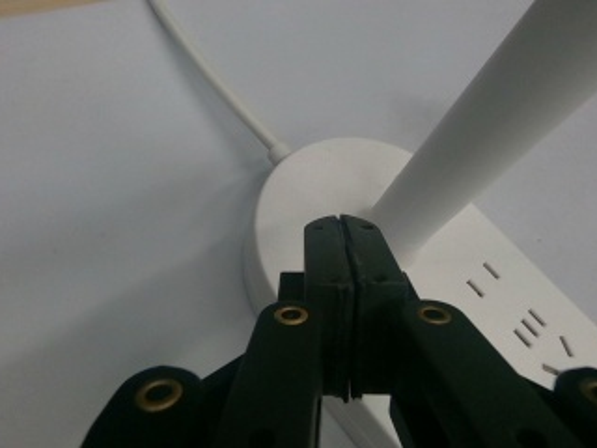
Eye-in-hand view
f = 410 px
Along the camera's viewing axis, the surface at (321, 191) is sixteen centimetres out.
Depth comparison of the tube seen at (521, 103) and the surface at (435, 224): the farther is the surface at (435, 224).
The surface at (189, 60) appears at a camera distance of twenty-two centimetres.
